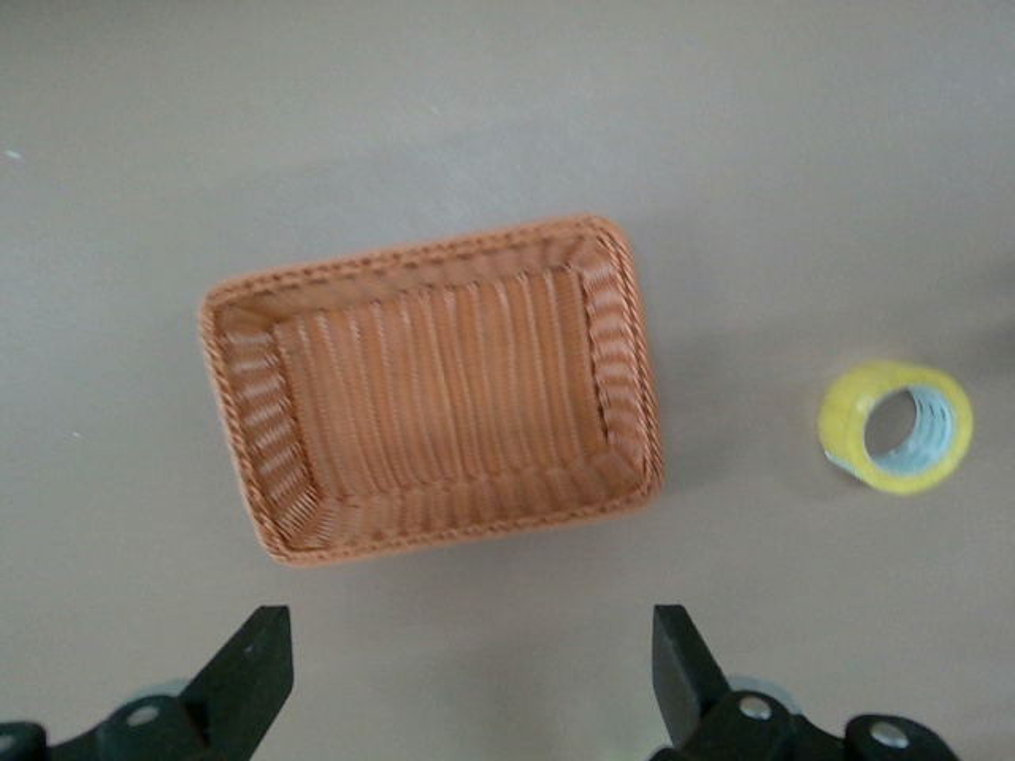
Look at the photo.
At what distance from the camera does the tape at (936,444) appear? 54.0 centimetres
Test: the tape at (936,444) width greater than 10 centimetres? yes
